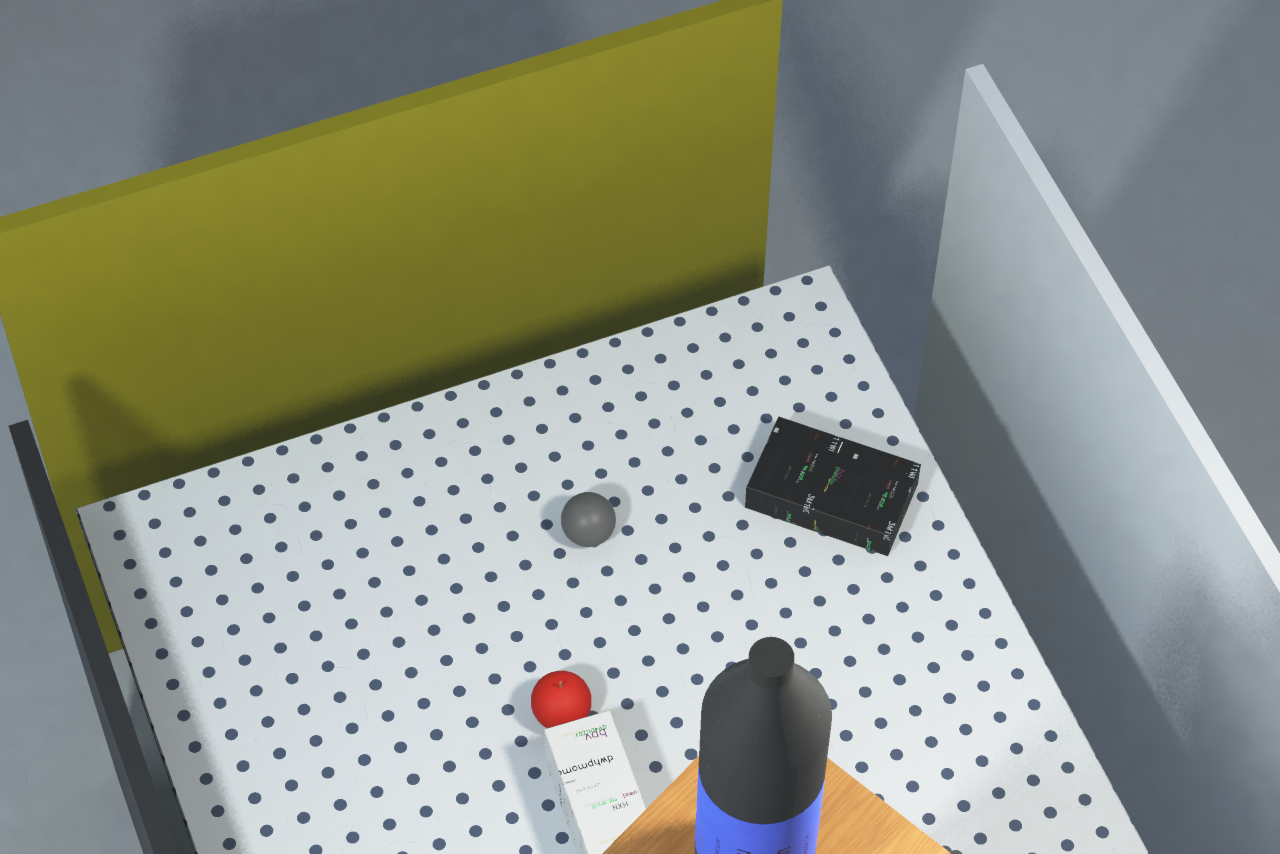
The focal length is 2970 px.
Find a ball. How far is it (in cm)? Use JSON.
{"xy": [588, 519], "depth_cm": 301.8}
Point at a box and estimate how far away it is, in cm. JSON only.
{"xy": [832, 486], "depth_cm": 305.5}
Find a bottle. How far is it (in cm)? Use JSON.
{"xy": [762, 756], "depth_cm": 196.1}
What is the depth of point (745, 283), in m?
3.57
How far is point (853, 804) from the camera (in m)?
2.21
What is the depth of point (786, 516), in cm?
307.0
